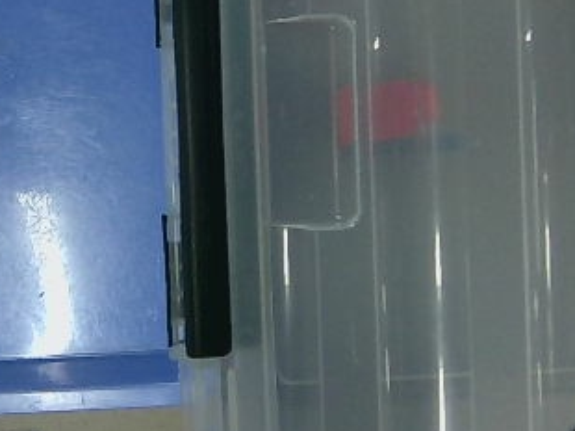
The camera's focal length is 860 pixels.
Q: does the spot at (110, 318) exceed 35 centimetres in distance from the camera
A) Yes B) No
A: A)
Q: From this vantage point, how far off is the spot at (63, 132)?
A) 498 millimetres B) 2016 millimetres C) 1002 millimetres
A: A)
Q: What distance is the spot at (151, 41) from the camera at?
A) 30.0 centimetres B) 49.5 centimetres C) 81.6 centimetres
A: B)
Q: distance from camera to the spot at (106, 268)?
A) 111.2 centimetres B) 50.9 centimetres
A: B)
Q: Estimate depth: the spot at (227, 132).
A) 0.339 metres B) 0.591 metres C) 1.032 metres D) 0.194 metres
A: A)
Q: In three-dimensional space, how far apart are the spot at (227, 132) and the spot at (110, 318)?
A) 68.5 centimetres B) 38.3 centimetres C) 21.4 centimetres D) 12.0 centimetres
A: C)
